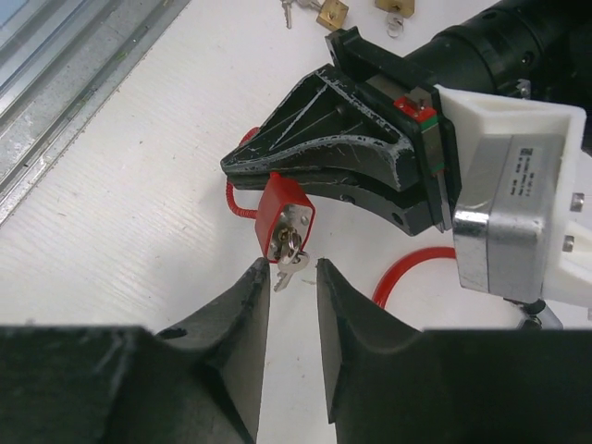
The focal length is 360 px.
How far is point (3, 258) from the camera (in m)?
0.264
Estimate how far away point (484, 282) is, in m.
0.114
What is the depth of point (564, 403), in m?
0.031
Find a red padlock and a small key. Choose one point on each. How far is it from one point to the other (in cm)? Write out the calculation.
Red padlock: pixel (284, 208), depth ≈ 16.0 cm
Small key: pixel (289, 18), depth ≈ 35.8 cm
Offset in the image plane ≈ 19.9 cm
Depth offset = 35.8 − 16.0 = 19.8 cm
Total distance = √(offset in the image plane² + depth offset²) = √(19.9² + 19.8²) = 28.1 cm
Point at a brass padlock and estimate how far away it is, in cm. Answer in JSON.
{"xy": [336, 16], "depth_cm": 36.7}
